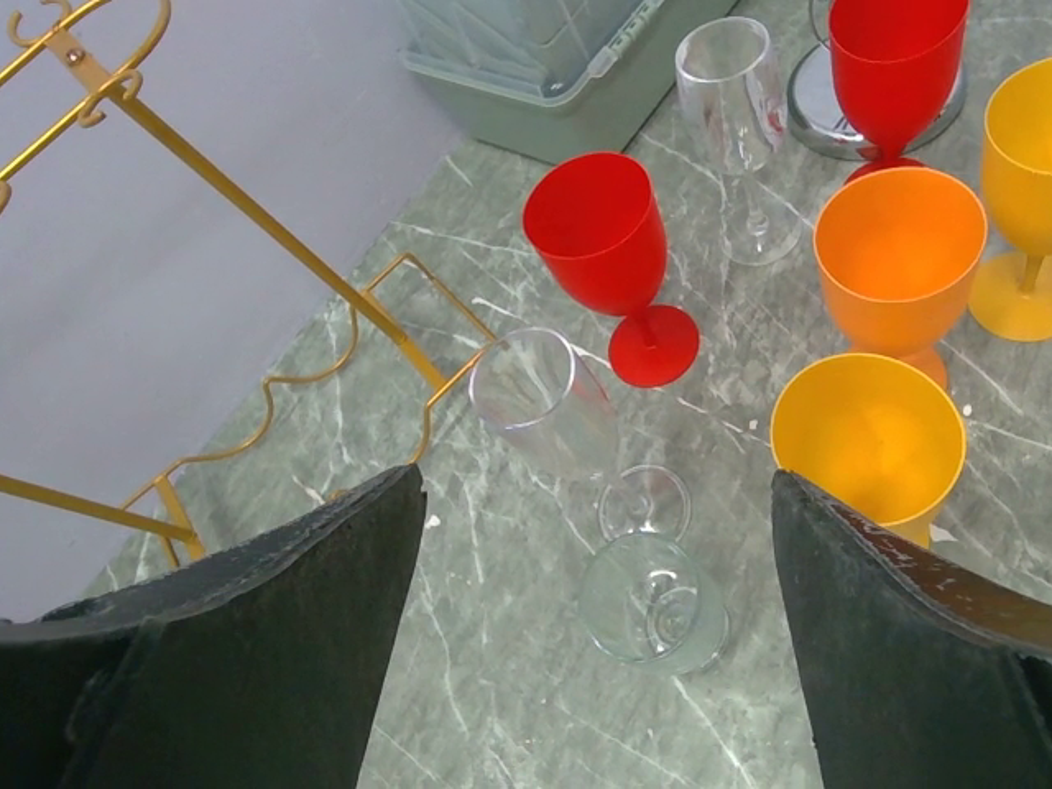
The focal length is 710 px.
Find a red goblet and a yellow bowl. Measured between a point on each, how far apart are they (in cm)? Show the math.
Red goblet: pixel (592, 222), depth ≈ 47.8 cm
Yellow bowl: pixel (868, 436), depth ≈ 37.6 cm
Gap across the image ≈ 20.5 cm
Depth gap = 47.8 - 37.6 = 10.2 cm
Distance = sqrt(gap across the image^2 + depth gap^2) = sqrt(20.5^2 + 10.2^2) = 22.9 cm
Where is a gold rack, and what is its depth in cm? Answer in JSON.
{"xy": [114, 86], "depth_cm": 32.8}
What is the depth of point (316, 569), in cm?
9.8
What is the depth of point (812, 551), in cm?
11.7
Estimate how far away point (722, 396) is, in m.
0.53
